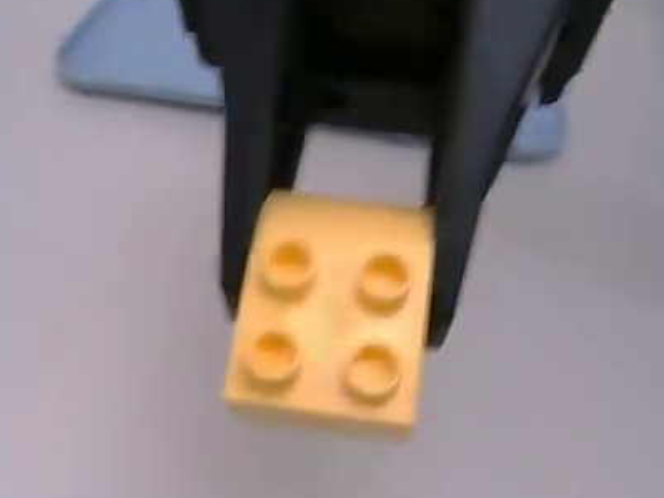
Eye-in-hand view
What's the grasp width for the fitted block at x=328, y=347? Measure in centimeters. 3.1 cm
